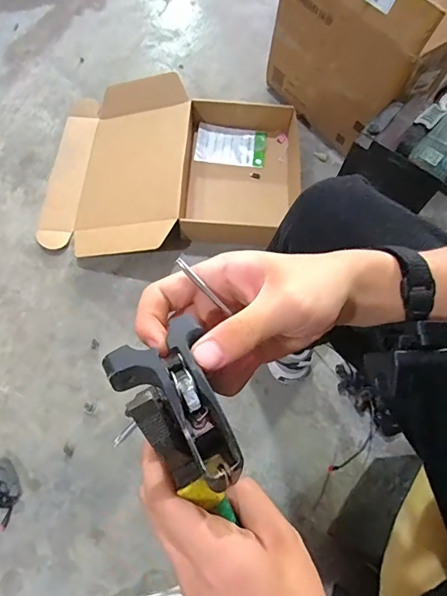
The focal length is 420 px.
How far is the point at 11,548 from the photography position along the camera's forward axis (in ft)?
2.411

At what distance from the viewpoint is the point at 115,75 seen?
1.179m

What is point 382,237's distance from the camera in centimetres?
38.7

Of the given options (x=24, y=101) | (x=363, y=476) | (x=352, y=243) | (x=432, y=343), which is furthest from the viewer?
(x=24, y=101)

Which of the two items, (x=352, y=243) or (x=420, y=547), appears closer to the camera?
(x=352, y=243)

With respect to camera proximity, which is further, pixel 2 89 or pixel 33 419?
pixel 2 89

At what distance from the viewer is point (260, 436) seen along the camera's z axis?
815 mm

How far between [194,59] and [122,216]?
60.4 centimetres

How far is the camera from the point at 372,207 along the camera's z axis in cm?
39.0

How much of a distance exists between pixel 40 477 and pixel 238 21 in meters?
1.441

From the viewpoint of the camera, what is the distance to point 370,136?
2.676ft

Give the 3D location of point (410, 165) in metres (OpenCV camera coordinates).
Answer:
(0.347, -0.249, 0.773)

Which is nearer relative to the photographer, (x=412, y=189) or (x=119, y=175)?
(x=412, y=189)

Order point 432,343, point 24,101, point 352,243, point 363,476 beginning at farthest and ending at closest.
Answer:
point 24,101, point 363,476, point 352,243, point 432,343

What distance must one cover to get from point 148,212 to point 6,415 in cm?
54.5

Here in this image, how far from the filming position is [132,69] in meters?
1.181

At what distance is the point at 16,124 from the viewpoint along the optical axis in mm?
1105

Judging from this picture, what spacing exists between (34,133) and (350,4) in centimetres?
81.9

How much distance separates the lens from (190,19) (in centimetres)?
135.3

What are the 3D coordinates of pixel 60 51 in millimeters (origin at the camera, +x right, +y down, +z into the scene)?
(-489, -740, 1212)

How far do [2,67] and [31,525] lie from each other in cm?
120.4

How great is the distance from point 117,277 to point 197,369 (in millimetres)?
779

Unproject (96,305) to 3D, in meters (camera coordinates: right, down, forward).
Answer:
(-0.277, 0.014, 0.907)
